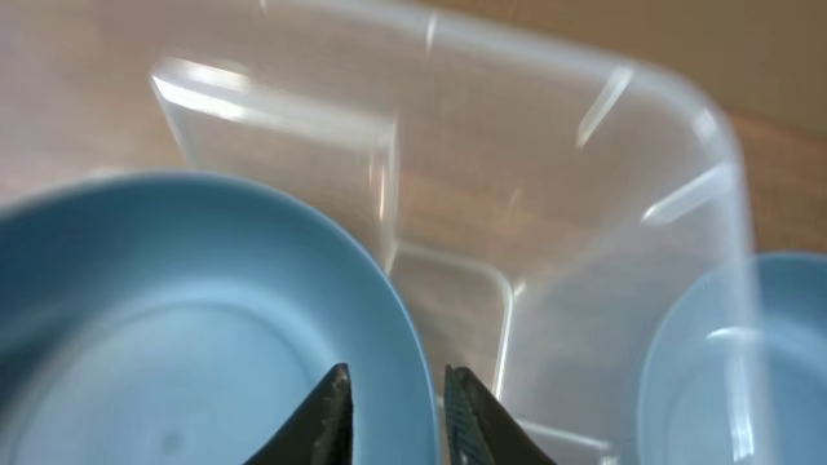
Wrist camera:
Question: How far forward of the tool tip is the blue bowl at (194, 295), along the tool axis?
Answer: 6.4 cm

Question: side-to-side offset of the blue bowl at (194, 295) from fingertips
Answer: Left by 8.4 cm

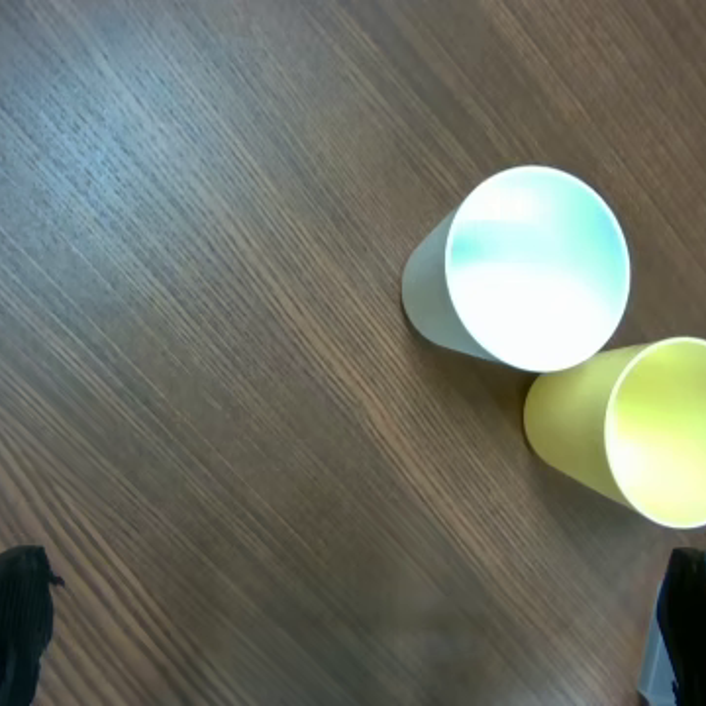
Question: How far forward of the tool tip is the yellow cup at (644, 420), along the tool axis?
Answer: 19.4 cm

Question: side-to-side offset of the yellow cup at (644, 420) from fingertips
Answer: Right by 13.9 cm

